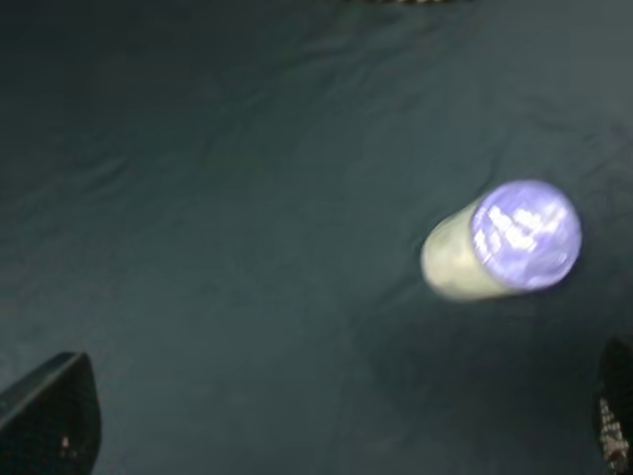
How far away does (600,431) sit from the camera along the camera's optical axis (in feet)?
0.397

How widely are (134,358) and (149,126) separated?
6.42 inches

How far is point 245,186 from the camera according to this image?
0.419m

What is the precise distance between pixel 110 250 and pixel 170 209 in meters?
0.048

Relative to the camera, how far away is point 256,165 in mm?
425

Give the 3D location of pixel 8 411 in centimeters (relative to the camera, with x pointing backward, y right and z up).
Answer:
(-9.7, -5.0, -2.7)

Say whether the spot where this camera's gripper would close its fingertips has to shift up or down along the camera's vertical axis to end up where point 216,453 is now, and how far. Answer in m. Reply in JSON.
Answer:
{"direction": "down", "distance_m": 0.102}

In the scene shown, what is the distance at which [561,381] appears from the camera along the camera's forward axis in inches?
15.97

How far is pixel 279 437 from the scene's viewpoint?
1.248ft

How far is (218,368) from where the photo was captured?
1.268 ft

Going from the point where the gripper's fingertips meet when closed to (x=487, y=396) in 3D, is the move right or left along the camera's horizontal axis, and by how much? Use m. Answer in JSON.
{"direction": "right", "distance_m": 0.106}

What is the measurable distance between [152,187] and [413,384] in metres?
0.221

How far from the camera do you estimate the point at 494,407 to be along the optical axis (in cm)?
39.7

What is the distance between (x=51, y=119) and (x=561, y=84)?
378 mm

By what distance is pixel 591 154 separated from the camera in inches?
17.83

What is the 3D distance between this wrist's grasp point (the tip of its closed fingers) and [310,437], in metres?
0.275

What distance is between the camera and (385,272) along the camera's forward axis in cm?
41.2

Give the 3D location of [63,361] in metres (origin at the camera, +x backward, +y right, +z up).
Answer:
(-0.115, -0.049, -0.023)

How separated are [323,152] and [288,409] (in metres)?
0.179

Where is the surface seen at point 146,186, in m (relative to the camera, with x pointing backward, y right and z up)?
(-0.416, -0.121, 0.038)

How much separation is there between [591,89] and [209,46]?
11.62 inches

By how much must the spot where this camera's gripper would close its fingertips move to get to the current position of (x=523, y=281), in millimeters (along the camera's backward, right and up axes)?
(-196, 104, 9)
